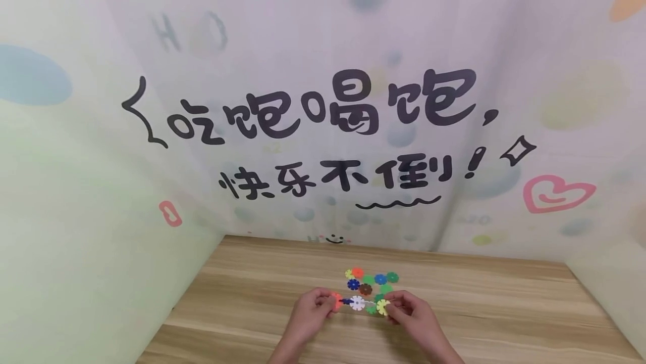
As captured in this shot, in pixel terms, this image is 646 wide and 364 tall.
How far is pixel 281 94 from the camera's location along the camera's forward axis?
46.3cm

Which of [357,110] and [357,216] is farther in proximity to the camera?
[357,216]

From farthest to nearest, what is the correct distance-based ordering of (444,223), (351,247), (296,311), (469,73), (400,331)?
1. (351,247)
2. (444,223)
3. (400,331)
4. (296,311)
5. (469,73)

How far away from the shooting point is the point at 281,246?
761 millimetres

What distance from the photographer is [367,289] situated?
0.62 metres

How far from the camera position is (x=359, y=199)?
0.61 m

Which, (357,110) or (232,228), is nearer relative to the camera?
(357,110)

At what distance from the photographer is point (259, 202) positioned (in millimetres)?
664

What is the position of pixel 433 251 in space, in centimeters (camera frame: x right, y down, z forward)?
(32.7, 22.9, 72.3)

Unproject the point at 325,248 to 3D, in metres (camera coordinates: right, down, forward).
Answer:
(0.005, 0.228, 0.744)

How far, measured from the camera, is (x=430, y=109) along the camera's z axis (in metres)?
0.43

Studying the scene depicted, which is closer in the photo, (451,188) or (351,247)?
(451,188)

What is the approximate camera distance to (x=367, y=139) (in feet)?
1.62

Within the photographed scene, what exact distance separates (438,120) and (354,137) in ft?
0.53

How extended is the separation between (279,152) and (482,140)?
0.41 metres

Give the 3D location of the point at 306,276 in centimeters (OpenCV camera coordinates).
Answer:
(-4.7, 28.4, 65.8)

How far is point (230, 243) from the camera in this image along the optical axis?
78.7 centimetres

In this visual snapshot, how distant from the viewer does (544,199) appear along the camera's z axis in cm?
54.7

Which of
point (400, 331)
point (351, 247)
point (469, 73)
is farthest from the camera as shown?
point (351, 247)

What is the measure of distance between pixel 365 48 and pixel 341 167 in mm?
259

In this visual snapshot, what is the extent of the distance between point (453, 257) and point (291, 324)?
0.51m

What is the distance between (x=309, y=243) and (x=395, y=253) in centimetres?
26.6

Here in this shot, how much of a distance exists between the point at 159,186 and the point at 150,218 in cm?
8.8
